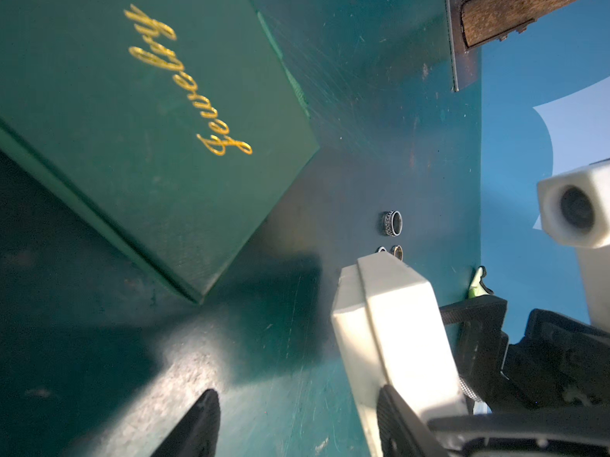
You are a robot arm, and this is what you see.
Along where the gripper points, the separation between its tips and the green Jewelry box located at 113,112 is 0.8 cm.
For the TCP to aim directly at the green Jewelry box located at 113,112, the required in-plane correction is 4.6 cm to the left and 8.5 cm up.
